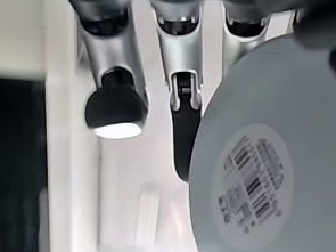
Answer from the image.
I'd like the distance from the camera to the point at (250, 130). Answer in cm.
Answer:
10.7 centimeters
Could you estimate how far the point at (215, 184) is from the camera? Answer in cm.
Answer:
11.7 centimeters
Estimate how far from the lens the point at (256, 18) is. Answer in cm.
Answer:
11.8 centimeters
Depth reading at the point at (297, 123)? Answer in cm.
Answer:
9.3 centimeters
